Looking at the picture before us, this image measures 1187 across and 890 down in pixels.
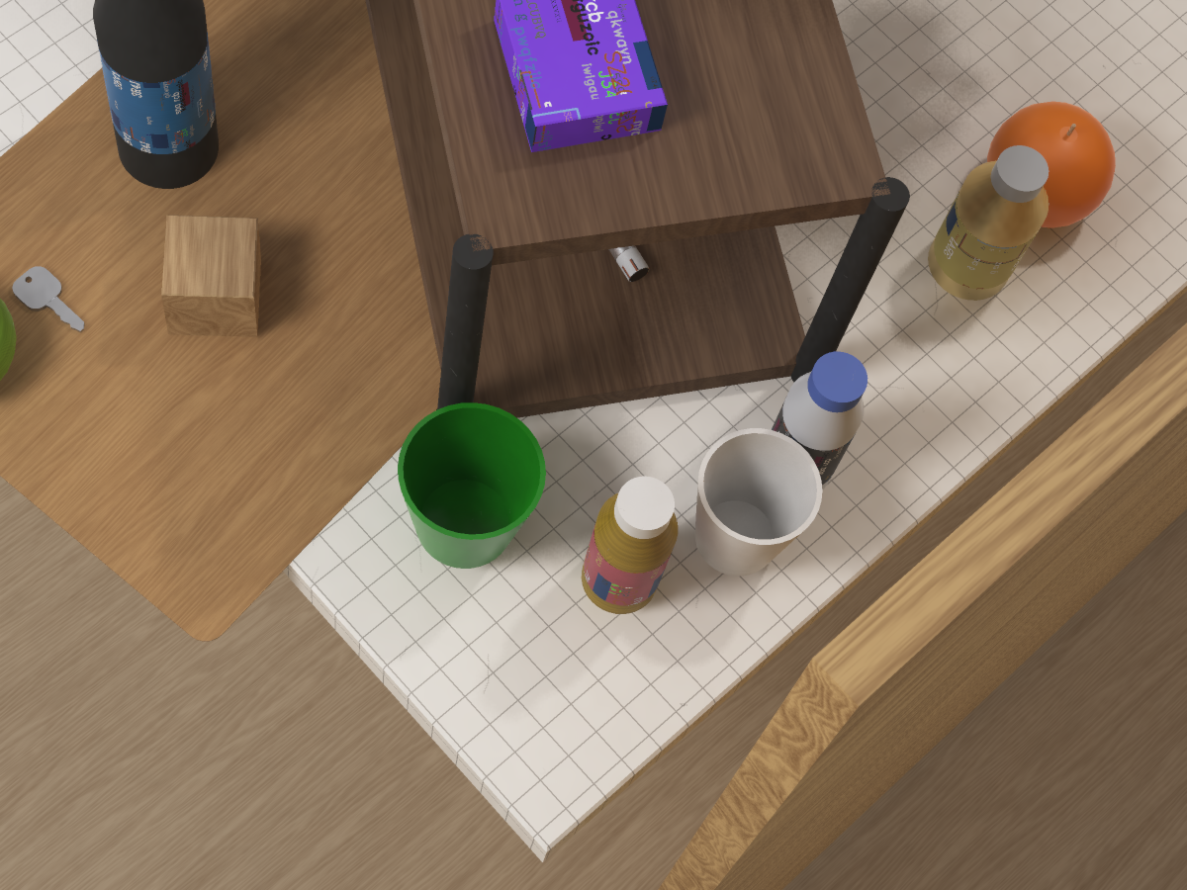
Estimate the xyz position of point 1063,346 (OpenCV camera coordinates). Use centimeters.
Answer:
(28.6, -6.0, 128.9)

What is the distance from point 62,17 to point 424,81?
0.748 ft

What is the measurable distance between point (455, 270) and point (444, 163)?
9.97 inches

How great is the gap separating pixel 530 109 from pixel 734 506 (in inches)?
11.58

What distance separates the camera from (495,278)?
124.5 centimetres

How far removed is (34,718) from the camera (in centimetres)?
197.8

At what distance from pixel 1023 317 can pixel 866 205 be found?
25.8cm

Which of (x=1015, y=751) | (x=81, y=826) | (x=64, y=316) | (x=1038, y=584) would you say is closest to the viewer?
(x=1038, y=584)

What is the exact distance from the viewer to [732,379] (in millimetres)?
1245

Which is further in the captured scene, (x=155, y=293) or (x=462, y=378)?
(x=155, y=293)

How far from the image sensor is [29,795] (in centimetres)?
195.0

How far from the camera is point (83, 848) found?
1936mm

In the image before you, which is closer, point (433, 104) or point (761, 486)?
point (761, 486)

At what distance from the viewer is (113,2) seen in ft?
3.672

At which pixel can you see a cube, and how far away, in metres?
(212, 276), 1.189 metres

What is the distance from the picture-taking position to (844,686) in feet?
2.097

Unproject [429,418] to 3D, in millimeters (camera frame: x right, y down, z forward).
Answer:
(-88, -14, 1140)

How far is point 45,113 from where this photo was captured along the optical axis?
4.191ft

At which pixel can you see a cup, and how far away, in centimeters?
(754, 499), 121.6 centimeters
